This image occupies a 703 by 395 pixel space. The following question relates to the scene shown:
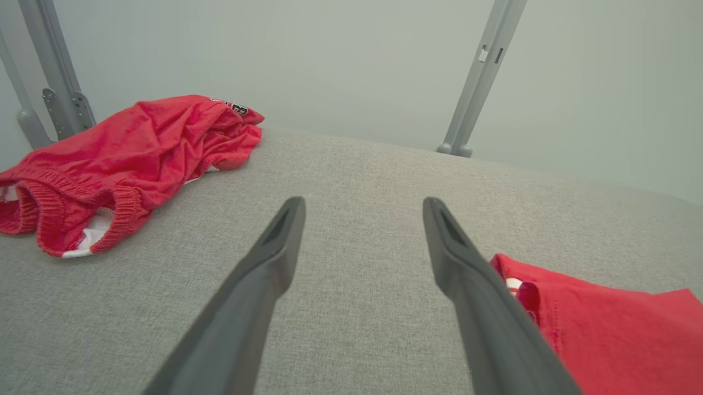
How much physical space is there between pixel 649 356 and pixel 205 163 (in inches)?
15.90

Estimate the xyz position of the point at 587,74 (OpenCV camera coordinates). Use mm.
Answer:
(572, -298, 687)

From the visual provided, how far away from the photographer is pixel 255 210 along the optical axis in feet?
0.958

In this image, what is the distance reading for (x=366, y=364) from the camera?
0.202 metres

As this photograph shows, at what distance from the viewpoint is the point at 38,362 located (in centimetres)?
17.2

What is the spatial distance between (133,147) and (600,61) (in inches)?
36.57

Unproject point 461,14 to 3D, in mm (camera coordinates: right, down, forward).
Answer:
(236, -392, 615)

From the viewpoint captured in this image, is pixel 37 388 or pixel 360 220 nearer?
pixel 37 388

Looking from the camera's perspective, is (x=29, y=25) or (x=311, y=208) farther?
(x=29, y=25)

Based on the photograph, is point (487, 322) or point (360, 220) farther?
point (360, 220)

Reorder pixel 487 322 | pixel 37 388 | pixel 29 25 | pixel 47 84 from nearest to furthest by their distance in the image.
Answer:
pixel 487 322 < pixel 37 388 < pixel 29 25 < pixel 47 84

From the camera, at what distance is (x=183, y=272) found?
0.757ft

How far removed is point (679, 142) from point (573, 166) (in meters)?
0.299

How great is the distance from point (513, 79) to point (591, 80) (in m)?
0.195

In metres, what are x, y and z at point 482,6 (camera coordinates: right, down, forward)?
(0.278, -0.405, 0.605)

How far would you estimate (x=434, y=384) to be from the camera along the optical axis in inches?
7.81

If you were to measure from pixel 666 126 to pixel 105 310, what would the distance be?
3.961 feet

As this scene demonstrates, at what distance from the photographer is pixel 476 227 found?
321 millimetres

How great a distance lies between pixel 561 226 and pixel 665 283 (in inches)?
4.51

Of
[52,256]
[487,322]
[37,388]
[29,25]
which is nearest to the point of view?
[487,322]

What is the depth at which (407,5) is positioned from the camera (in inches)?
23.83

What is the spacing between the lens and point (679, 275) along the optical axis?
12.36 inches

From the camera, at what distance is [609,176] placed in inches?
33.66
